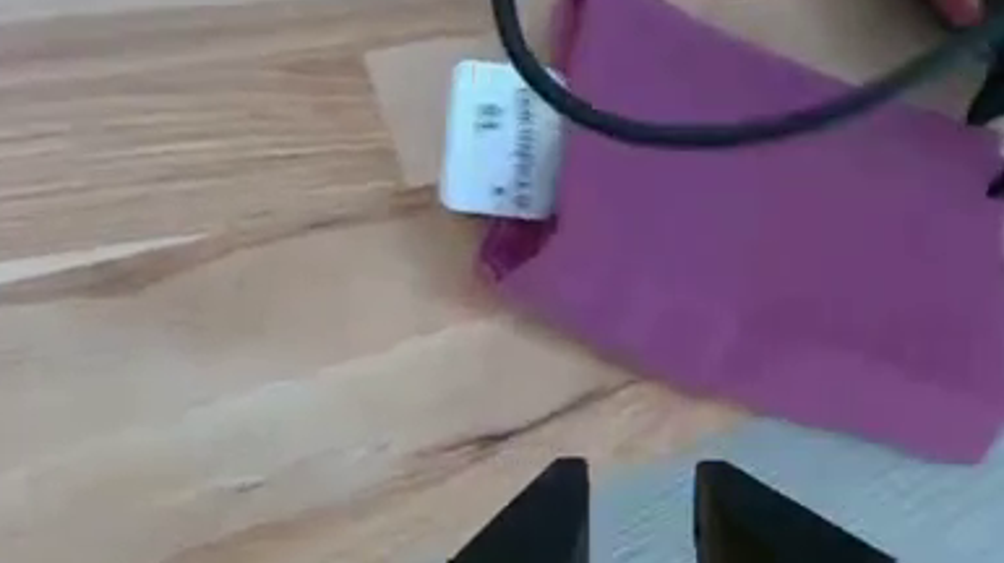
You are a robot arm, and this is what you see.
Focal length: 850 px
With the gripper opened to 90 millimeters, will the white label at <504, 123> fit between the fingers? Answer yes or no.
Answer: Yes.
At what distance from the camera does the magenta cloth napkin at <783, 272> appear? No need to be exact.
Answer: 324 millimeters.
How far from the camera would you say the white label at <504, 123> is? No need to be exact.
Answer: 275 millimeters.
